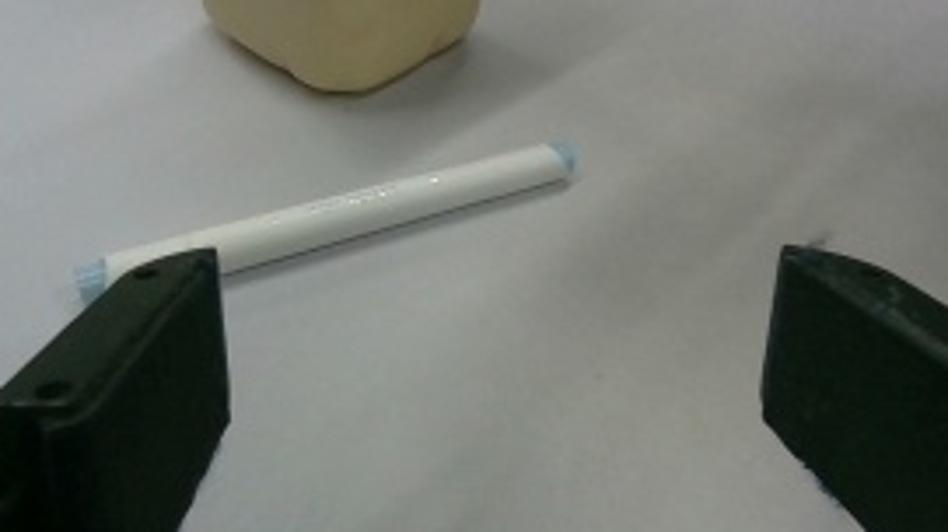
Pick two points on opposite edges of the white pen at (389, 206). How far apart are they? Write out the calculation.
Actual span: about 14.6 cm
Edge pixels: (80, 287), (574, 159)
Span in pixels = sqrt((574 - 80)^2 + (287 - 159)^2) = 510 px
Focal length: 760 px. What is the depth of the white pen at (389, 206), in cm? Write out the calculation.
Distance = focal length * actual span / span in pixels = 760 * 14.6 / 510 = 21.8 cm
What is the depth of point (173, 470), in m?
0.079
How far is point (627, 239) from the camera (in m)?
0.231
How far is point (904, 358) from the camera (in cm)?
7.7
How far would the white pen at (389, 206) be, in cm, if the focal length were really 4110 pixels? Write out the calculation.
Distance = focal length * actual span / span in pixels = 4110 * 14.6 / 510 = 117.7 cm
